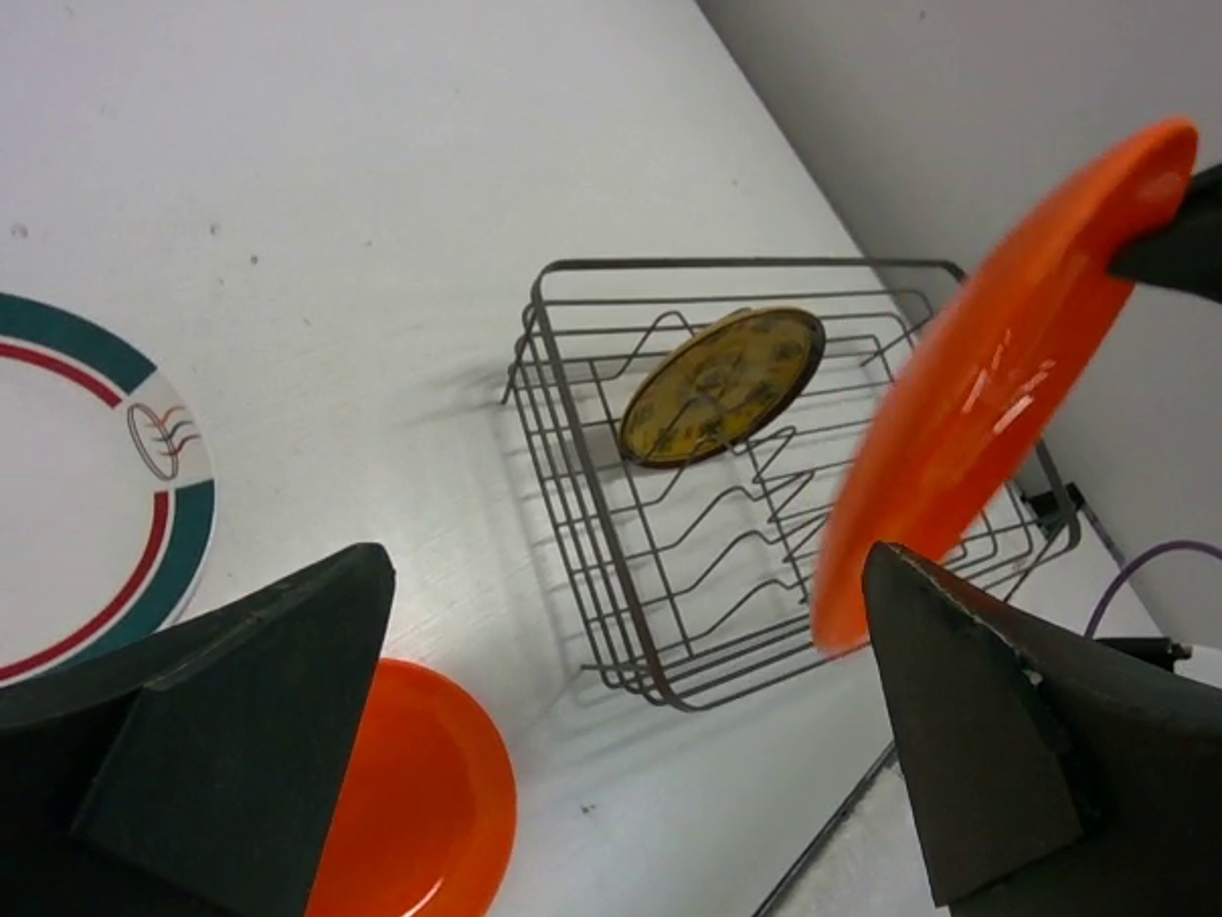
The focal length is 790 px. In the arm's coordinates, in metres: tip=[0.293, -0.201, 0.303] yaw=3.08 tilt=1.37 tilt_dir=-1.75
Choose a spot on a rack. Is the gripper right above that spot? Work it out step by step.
Rack: pixel (690, 559)
Spot straight below the gripper: (332, 741)
Offset right in the picture: about 0.209 m
Offset up in the picture: about 0.131 m
Picture right, in the arm's axes = (cos(yaw), sin(yaw)) = (cos(3.08), sin(3.08)) = (-0.998, 0.062)
Picture up, in the arm's axes = (-sin(yaw), cos(yaw)) = (-0.062, -0.998)
Move = offset right * picture right + offset up * picture up = 0.209 * (-0.998, 0.062) + 0.131 * (-0.062, -0.998) = (-0.217, -0.118) m
New position = tip + move = (0.293, -0.201) + (-0.217, -0.118) = (0.076, -0.319) m
Length of the move = sqrt((-0.217)^2 + (-0.118)^2) = 0.247 m
Lined up (within 0.02 m)? 0.247 >= 0.02, so no
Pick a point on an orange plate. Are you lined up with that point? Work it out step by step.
Orange plate: pixel (905, 484)
Spot straight below the gripper: (332, 741)
Offset right in the picture: about 0.092 m
Offset up in the picture: about 0.041 m
Picture right, in the arm's axes = (cos(yaw), sin(yaw)) = (cos(3.08), sin(3.08)) = (-0.998, 0.062)
Picture up, in the arm's axes = (-sin(yaw), cos(yaw)) = (-0.062, -0.998)
Move = offset right * picture right + offset up * picture up = 0.092 * (-0.998, 0.062) + 0.041 * (-0.062, -0.998) = (-0.094, -0.035) m
New position = tip + move = (0.293, -0.201) + (-0.094, -0.035) = (0.199, -0.236) m
Length of the move = sqrt((-0.094)^2 + (-0.035)^2) = 0.100 m
Lined up (within 0.02 m)? 0.100 >= 0.02, so no
